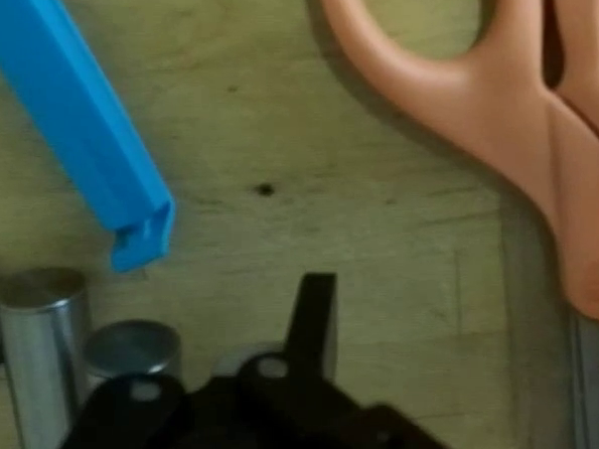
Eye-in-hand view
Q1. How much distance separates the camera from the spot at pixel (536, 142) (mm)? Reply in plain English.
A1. It's 146 millimetres away.

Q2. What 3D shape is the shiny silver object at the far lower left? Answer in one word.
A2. Cylinder

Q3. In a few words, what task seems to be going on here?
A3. picking up items from a table

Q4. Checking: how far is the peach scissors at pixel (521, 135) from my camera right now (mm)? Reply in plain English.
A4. Approximately 146 millimetres.

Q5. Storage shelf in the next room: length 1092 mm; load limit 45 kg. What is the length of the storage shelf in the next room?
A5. The storage shelf is 1092 mm long.

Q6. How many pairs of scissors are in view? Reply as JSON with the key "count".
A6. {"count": 1}

